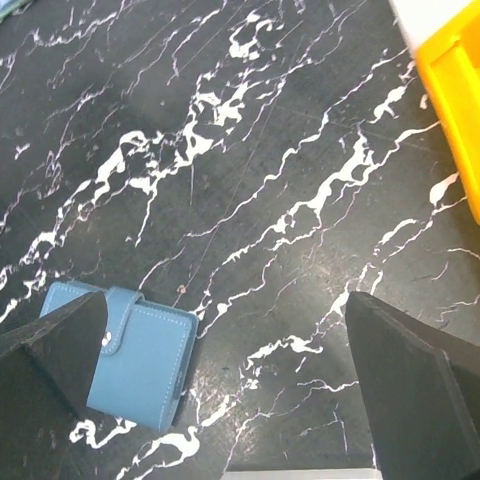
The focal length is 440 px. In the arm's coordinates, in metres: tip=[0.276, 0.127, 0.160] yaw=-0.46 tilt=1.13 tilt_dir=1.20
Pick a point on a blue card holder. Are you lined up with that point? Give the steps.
Blue card holder: pixel (151, 330)
Going straight down, the gripper lands at: (265, 325)
Gap right in the picture ≈ -0.072 m
Gap up in the picture ≈ -0.003 m
Picture right, in the arm's axes = (cos(yaw), sin(yaw)) = (cos(-0.46), sin(-0.46)) = (0.896, -0.444)
Picture up, in the arm's axes = (-sin(yaw), cos(yaw)) = (0.444, 0.896)
Move = gap right · picture right + gap up · picture up = -0.072 · (0.896, -0.444) + (-0.003) · (0.444, 0.896) = (-0.066, 0.029) m
Goal = tip + move = (0.276, 0.127) + (-0.066, 0.029) = (0.210, 0.156) m
Distance to move = √((-0.066)² + 0.029²) = 0.072 m
Lined up (within 0.02 m)? 0.072 ≥ 0.02, so no
